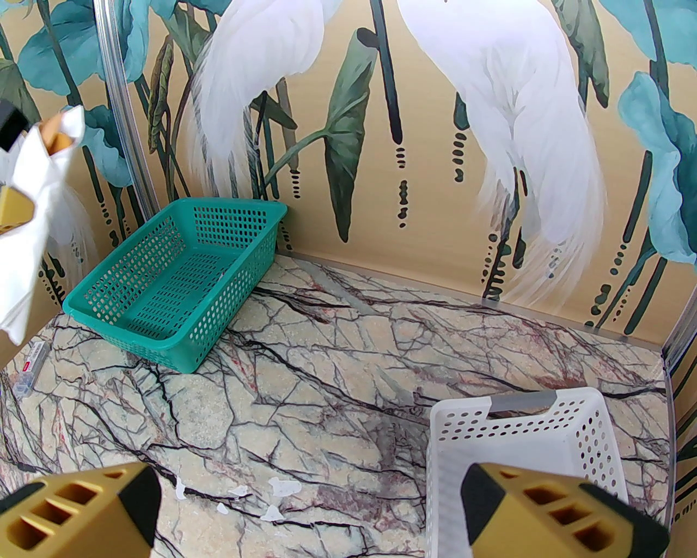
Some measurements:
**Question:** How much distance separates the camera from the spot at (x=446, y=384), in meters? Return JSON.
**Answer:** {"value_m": 0.429}

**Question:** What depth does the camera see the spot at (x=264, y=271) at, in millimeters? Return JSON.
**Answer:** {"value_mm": 629}

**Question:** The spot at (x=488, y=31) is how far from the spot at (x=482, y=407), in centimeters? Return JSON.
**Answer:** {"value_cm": 43.5}

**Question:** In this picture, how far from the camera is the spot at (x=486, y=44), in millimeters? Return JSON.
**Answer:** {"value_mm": 339}

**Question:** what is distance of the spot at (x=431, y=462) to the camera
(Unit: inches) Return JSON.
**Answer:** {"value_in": 11.1}

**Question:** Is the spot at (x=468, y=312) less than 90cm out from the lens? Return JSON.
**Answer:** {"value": true}

